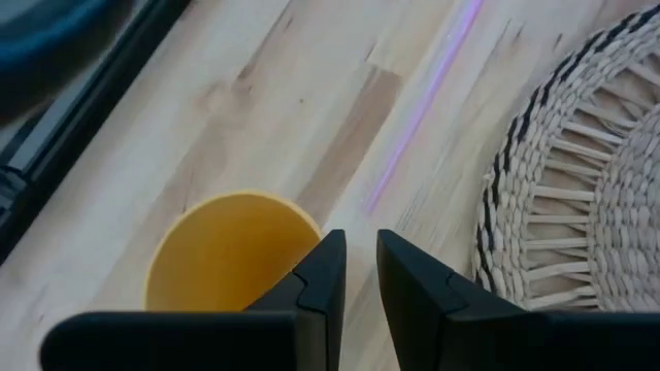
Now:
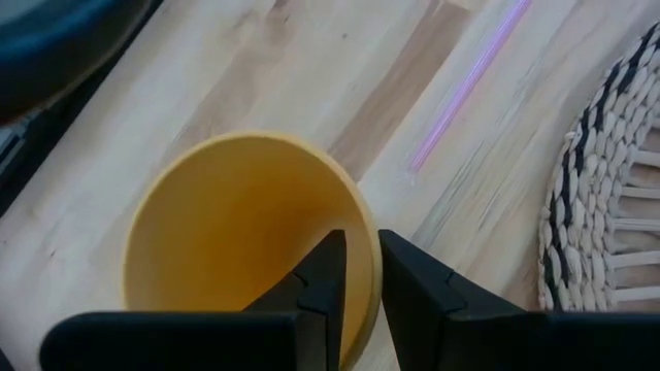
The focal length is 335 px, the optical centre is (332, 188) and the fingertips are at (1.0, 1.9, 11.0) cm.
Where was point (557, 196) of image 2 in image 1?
[481, 227]
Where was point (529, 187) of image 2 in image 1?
[460, 222]
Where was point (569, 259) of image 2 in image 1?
[495, 277]
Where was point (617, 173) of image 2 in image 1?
[524, 205]
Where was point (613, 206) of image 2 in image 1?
[523, 231]
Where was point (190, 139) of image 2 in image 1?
[170, 199]
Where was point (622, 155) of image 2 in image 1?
[526, 190]
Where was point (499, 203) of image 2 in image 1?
[438, 236]
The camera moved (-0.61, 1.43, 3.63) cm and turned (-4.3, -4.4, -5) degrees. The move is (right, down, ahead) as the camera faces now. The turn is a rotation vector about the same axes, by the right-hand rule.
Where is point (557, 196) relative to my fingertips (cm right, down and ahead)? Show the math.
Match in image 1: (481, 227)
Lens distortion: small
Without the rotation = (481, 227) rotated by (4.3, 4.4, 5) degrees = (509, 217)
Disparity in x = 509 - 557 = -48 px
Pixels from centre = 509 - 332 = 177 px
Depth = (focal length · move right - pixels from centre · move ahead) / disparity = (335 · (-0.61) - 177 · 3.63) / (-48) = (-204.35 - 642.51) / (-48) = -846.86 / (-48) = 17.6 cm
Right of the camera ≈ 12.0 cm
Down from the camera ≈ 0.4 cm
From the fingertips = (right, down, depth) - fingertips = (12.0, 0.4, 17.6) - (1.0, 1.9, 11.0) = (11.0, -1.5, 6.6) cm
Between the fingers? no
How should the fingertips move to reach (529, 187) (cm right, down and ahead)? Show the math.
Match in image 1: (460, 222)
Lens distortion: small
Without the rotation = (460, 222) rotated by (4.3, 4.4, 5) degrees = (487, 210)
Disparity in x = 487 - 529 = -42 px
Pixels from centre = 487 - 332 = 155 px
Depth = (focal length · move right - pixels from centre · move ahead) / disparity = (335 · (-0.61) - 155 · 3.63) / (-42) = (-204.35 - 562.65) / (-42) = -767 / (-42) = 18.3 cm
Right of the camera = (x - centre x) · depth / focal length = (529 - 332) · 18.3 / 335 = 10.8 cm
Down from the camera = (y - centre y) · depth / focal length = (187 - 188) · 18.3 / 335 = -0.1 cm
From the fingertips = (right, down, depth) - fingertips = (10.8, -0.1, 18.3) - (1.0, 1.9, 11.0) = (9.8, -2.0, 7.3) cm
Between the fingers? no
